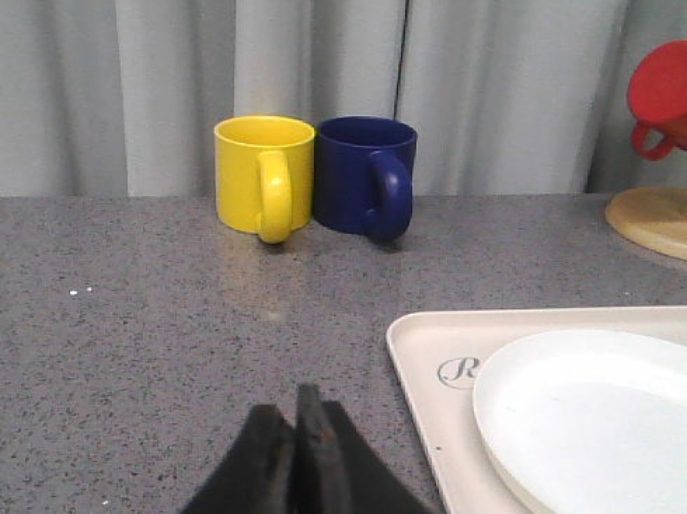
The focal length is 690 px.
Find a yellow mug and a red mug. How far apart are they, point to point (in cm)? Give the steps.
Yellow mug: at (261, 151), depth: about 55.9 cm
Red mug: at (686, 86), depth: about 51.0 cm
Difference across the image: about 31.7 cm
Depth difference = 55.9 - 51.0 = 4.9 cm
Distance = sqrt(difference across the image^2 + depth difference^2) = sqrt(31.7^2 + 4.9^2) = 32.1 cm
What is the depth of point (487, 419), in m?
0.38
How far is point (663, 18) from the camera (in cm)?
63.5
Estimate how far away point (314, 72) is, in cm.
64.0
